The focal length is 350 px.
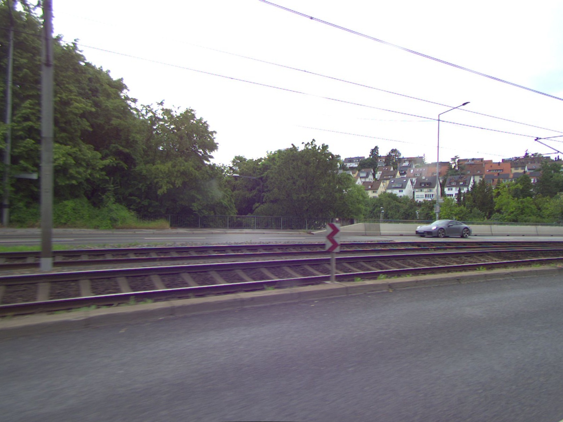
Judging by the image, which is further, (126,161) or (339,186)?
(339,186)

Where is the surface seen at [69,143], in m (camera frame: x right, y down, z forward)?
(-13.49, -4.12, 21.35)

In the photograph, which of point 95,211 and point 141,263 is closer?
point 141,263

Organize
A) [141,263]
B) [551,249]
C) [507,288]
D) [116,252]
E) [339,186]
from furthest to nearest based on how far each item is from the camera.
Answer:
[339,186] → [551,249] → [116,252] → [141,263] → [507,288]

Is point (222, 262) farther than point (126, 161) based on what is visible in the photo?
No

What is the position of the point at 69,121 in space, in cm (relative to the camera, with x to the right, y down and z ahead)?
(-1339, -540, 2120)

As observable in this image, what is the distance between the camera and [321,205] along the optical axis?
99.6 feet

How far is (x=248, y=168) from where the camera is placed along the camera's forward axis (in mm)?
43841

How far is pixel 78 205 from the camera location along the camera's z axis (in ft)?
68.0

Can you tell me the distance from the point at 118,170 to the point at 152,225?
609 cm

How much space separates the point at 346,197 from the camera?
3060 cm

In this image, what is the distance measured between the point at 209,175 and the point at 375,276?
788 inches

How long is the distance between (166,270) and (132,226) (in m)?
15.3

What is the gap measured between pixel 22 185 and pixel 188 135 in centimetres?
1221

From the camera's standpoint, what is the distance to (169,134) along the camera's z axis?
82.0 ft

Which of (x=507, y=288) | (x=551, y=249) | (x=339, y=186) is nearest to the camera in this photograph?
(x=507, y=288)

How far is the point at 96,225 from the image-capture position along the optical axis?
20.2 metres

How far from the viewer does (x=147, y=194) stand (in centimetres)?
2889

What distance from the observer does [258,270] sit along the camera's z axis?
817 centimetres

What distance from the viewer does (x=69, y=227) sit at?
1867 cm

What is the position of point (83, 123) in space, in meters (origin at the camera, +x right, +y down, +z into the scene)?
(-12.66, -5.36, 21.51)

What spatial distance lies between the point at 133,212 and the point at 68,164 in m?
4.79

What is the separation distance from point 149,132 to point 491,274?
29.7 m
